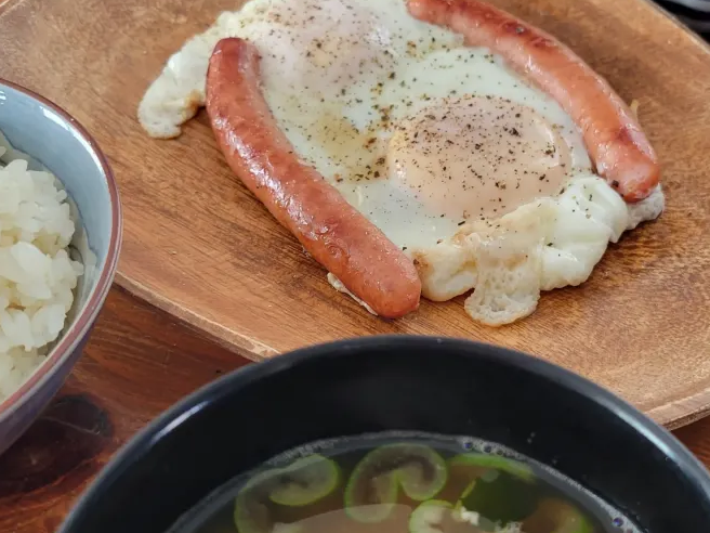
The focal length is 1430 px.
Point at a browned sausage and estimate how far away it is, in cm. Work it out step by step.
Pixel: (302, 187)
Edge pixels: (207, 68), (402, 313)
Span in the image = √((402 − 207)² + (313 − 68)²) = 313 px
True span ≈ 8.6 cm
Depth = focal length × true span ÷ span in the image = 1430 × 8.6 ÷ 313 = 39.3 cm
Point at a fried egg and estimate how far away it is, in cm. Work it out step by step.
Pixel: (420, 140)
Edge pixels: (221, 18), (602, 252)
Span in the image = √((602 − 221)² + (252 − 18)²) = 447 px
True span ≈ 13.4 cm
Depth = focal length × true span ÷ span in the image = 1430 × 13.4 ÷ 447 = 42.9 cm
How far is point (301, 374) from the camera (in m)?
0.284
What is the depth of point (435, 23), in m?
0.468
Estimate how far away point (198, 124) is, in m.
0.430
